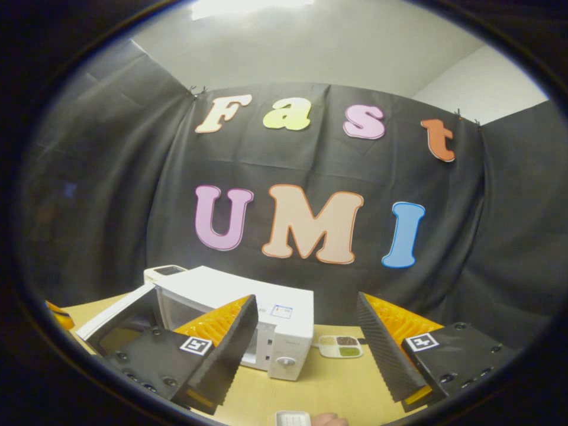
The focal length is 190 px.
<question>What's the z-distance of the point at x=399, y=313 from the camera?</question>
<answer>0.092 meters</answer>
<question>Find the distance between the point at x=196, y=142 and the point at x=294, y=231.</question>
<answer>0.723 meters</answer>
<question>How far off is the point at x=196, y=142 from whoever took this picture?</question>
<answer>0.857 meters</answer>
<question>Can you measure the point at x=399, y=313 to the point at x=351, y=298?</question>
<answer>0.675 meters</answer>
